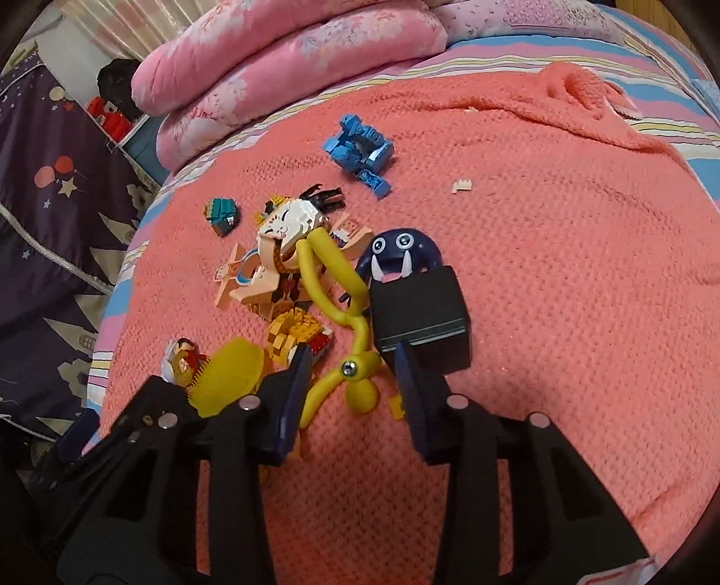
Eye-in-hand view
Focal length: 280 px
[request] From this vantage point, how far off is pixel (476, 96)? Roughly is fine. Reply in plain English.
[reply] 24 centimetres from the camera.
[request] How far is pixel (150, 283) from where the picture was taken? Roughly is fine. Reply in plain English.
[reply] Somewhere near 33 centimetres.
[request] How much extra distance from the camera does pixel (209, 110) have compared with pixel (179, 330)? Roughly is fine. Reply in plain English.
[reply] By about 16 centimetres.
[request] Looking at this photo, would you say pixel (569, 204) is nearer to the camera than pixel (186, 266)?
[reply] yes
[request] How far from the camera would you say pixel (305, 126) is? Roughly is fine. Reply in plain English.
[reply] Around 34 centimetres.
